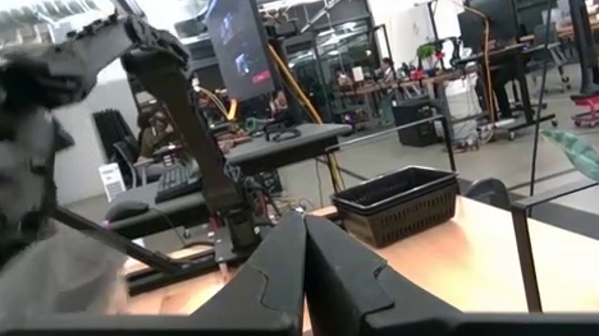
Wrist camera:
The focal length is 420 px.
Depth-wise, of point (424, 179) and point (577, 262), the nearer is point (577, 262).
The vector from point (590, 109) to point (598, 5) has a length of 1.232 meters.
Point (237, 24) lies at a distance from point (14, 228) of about 1.022 meters.
